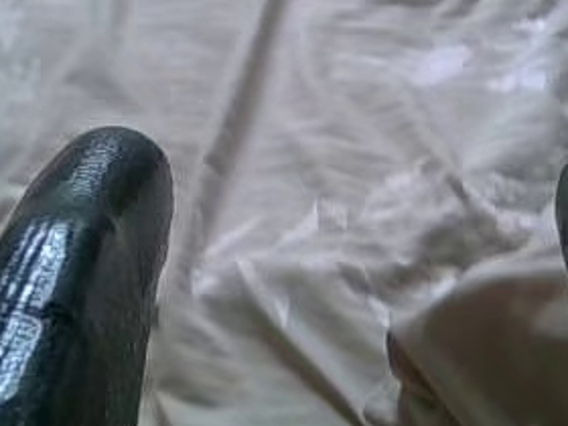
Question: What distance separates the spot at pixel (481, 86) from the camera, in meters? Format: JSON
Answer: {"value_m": 0.568}

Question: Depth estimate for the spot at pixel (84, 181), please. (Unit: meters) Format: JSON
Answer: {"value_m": 0.083}

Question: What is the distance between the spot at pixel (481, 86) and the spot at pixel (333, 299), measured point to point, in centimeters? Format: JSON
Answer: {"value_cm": 21.3}

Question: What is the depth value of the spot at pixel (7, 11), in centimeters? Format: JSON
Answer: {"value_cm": 69.1}

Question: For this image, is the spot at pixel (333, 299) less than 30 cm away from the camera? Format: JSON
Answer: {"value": false}

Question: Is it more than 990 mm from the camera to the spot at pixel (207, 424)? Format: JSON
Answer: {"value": false}

